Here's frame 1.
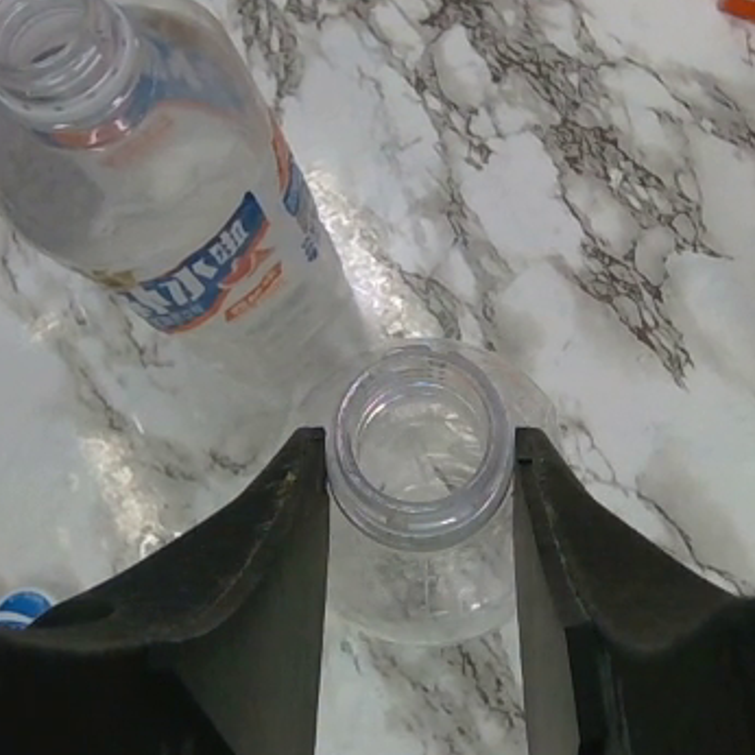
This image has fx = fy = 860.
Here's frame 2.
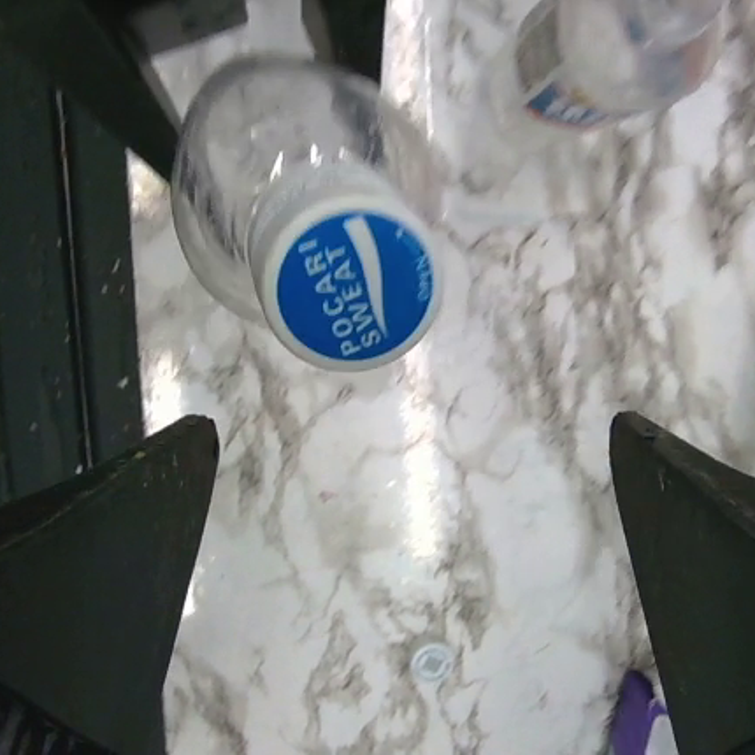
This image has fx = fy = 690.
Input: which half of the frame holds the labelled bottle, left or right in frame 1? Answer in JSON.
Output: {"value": "left"}
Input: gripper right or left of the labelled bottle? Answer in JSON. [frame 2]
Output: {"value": "left"}
